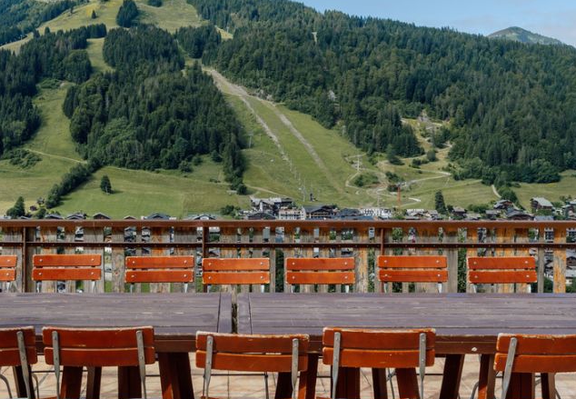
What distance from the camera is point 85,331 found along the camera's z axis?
8.41ft

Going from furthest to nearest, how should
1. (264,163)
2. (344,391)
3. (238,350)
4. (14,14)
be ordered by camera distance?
(14,14) > (264,163) > (344,391) > (238,350)

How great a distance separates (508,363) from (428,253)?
10.2 feet

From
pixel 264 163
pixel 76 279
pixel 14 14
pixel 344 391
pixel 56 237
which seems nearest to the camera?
pixel 344 391

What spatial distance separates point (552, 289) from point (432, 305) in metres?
3.01

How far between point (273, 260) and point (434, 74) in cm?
2807

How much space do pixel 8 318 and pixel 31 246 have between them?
95.6 inches

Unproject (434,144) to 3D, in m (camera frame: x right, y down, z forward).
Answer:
(7.09, -2.77, 31.49)

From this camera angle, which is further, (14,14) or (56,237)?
(14,14)

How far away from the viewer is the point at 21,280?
5.58m

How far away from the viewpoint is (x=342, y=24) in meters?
37.7

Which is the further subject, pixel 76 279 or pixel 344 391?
pixel 76 279

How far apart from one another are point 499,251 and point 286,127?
3319cm

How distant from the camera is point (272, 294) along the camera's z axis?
3.91m

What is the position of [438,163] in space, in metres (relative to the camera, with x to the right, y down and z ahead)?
(7.16, -1.81, 31.10)

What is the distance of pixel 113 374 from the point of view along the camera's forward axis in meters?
5.08

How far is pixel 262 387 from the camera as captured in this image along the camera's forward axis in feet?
15.2

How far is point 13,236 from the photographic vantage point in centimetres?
550

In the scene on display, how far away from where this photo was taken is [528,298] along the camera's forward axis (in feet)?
13.3

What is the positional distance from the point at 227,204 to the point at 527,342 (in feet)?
94.7

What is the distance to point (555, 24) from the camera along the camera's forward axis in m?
66.5

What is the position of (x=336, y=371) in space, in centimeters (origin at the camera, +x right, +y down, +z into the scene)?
(19, 71, 268)

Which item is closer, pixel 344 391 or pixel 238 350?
pixel 238 350
